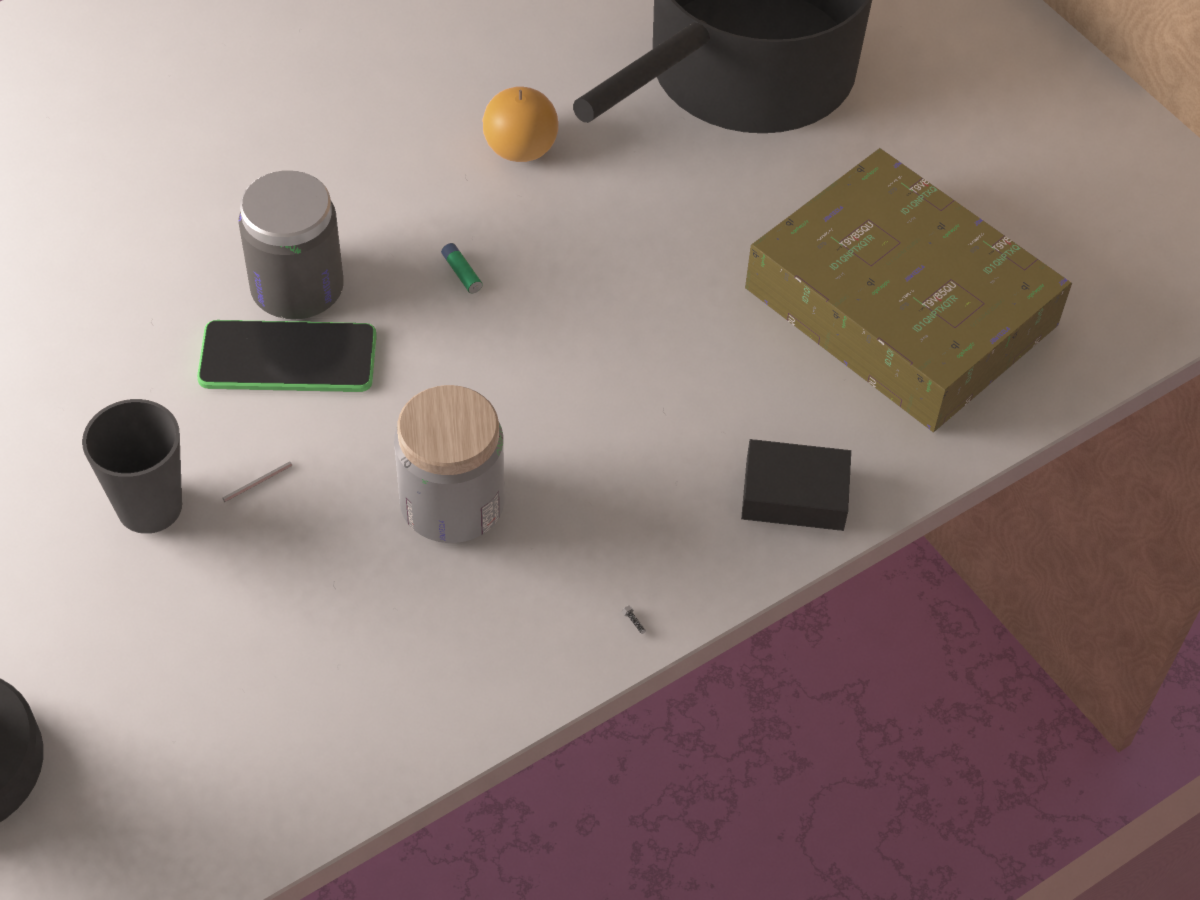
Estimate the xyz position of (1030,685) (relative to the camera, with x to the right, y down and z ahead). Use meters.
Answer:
(0.542, 0.297, 2.559)

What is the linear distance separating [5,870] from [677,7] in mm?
915

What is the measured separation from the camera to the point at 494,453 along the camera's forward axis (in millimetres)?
1532

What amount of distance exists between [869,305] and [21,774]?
757mm

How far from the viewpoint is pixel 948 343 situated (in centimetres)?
164.8

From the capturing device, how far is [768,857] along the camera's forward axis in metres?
2.412

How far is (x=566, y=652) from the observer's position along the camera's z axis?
153.6 cm

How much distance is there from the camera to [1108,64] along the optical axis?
192.8cm

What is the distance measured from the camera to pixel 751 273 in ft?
5.677

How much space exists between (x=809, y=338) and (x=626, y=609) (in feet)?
1.041

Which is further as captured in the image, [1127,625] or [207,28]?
[1127,625]

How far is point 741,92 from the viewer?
71.69 inches

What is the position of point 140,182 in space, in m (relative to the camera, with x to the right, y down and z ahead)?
(-0.408, -0.238, 1.804)

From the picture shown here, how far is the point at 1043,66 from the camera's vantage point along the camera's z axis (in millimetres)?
1924

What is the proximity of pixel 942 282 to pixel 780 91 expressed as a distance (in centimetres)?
25.6

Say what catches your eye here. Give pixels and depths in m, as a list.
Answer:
- battery [461, 268]: 1.738 m

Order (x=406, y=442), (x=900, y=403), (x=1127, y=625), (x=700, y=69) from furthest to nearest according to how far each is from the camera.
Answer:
(x=1127, y=625)
(x=700, y=69)
(x=900, y=403)
(x=406, y=442)

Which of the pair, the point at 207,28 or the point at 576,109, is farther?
the point at 207,28
